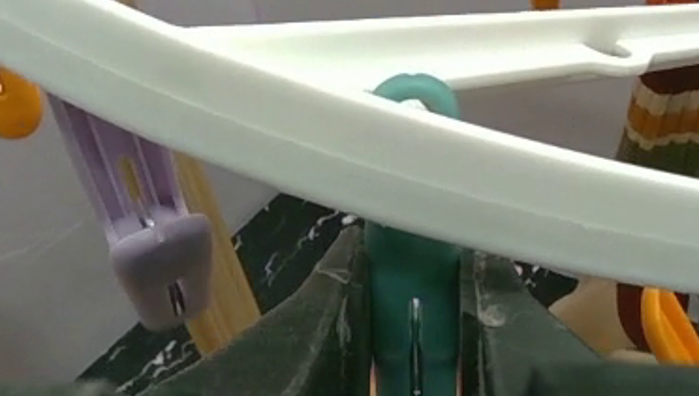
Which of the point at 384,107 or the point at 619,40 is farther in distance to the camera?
the point at 619,40

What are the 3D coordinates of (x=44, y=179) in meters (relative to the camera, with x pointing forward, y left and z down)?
(0.672, 0.235, -0.016)

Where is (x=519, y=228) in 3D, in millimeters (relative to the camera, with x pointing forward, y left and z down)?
(109, -23, 4)

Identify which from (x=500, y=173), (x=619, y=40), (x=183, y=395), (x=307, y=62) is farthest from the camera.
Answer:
(x=619, y=40)

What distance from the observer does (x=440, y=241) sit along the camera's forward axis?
121 mm

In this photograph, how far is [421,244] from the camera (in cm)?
12.1

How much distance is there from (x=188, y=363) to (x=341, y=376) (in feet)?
2.187

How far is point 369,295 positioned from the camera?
0.123 meters

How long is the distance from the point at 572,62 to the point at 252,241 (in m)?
0.711

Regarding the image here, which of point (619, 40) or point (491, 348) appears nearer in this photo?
point (491, 348)

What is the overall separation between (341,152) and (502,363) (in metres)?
0.039

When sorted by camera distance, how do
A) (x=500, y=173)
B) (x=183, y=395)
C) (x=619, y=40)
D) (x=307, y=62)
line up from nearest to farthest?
(x=183, y=395), (x=500, y=173), (x=307, y=62), (x=619, y=40)

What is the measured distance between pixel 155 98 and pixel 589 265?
6.5 centimetres

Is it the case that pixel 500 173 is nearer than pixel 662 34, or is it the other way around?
pixel 500 173

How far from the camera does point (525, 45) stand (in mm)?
148

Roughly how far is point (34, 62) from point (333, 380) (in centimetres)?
6.9

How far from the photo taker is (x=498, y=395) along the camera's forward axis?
0.073 metres

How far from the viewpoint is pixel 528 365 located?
0.082m

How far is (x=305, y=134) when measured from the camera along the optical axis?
11.1 centimetres

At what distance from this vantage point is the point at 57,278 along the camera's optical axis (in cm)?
71.4

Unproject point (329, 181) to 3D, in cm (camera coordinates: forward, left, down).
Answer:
(11.2, 0.2, -0.2)

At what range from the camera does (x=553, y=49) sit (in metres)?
0.150
